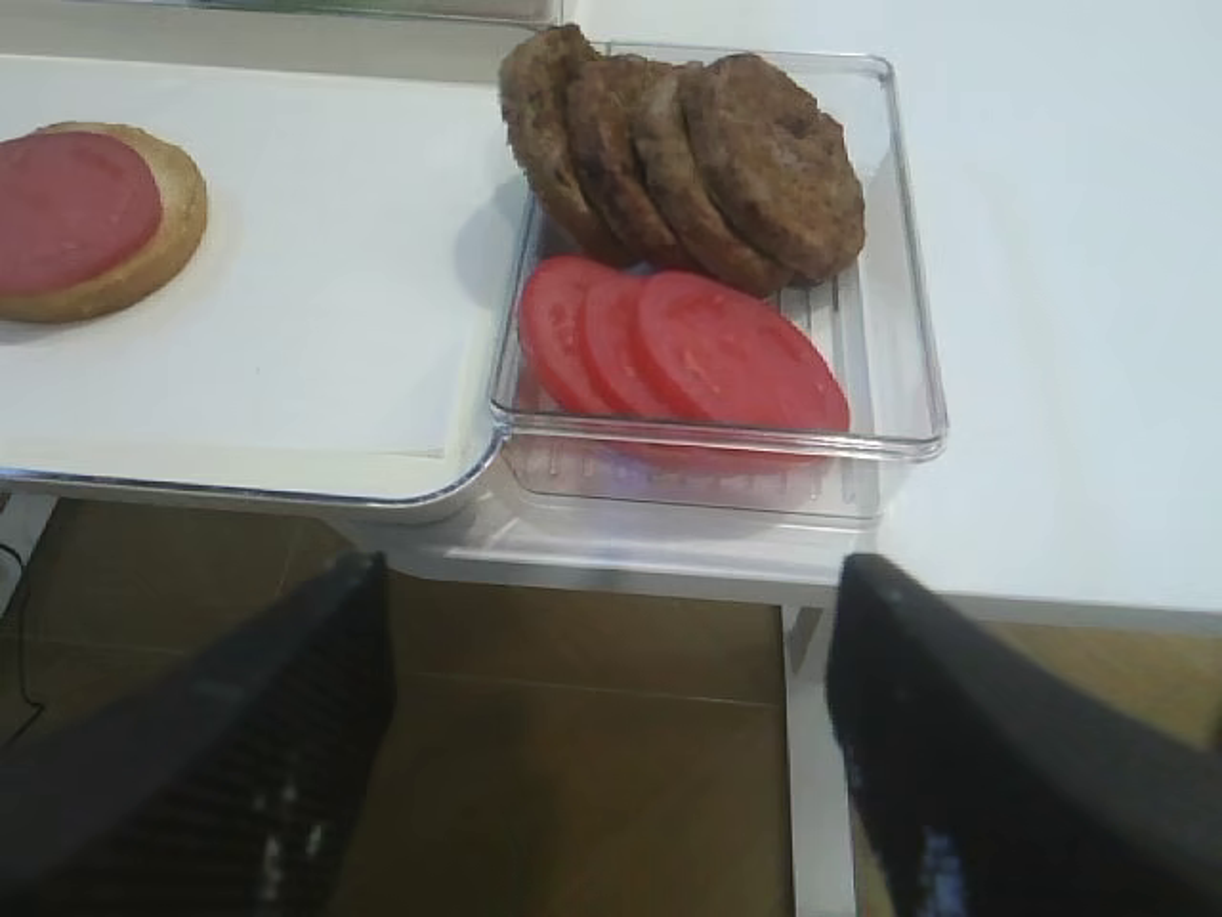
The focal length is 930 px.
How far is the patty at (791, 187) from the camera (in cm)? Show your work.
Real size ≈ 8.7 cm
Edges: (719, 61), (839, 270)
Size in the image = √((839 - 719)² + (270 - 61)²) = 241 px
Depth = focal length × real size / size in the image = 930 × 8.7 / 241 = 33.6 cm
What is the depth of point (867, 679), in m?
0.106
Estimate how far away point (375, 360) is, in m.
0.341
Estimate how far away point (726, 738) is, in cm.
109.0
